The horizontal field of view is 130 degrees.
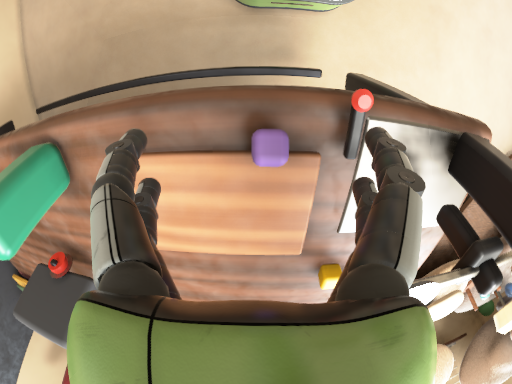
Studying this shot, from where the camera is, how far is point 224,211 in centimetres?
24.4

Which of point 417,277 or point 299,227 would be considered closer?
point 299,227

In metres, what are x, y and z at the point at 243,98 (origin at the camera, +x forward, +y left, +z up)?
(0.184, 0.011, 0.081)

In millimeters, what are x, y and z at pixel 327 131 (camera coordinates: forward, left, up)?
(196, -66, 56)

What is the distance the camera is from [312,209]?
0.254 meters

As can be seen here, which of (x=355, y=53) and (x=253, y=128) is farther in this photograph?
(x=355, y=53)

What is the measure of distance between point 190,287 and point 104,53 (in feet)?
3.544

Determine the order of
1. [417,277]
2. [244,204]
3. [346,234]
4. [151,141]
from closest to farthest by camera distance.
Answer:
[151,141] → [244,204] → [346,234] → [417,277]

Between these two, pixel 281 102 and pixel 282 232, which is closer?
pixel 281 102

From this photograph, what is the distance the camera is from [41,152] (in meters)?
0.169

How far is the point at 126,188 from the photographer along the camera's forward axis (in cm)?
7.7

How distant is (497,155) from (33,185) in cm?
49.1

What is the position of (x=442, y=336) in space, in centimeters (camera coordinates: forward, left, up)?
(171.7, -235.5, -182.5)

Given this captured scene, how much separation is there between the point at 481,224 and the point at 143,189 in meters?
2.076

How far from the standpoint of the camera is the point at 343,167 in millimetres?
219

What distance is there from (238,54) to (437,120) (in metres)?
0.831

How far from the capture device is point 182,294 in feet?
1.291

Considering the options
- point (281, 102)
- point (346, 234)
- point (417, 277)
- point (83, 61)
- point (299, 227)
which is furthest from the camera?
point (417, 277)

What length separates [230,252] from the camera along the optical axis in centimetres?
28.8

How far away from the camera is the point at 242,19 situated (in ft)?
2.325

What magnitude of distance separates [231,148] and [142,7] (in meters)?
0.973

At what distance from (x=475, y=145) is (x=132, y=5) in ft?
3.857

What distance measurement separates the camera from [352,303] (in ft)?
0.124
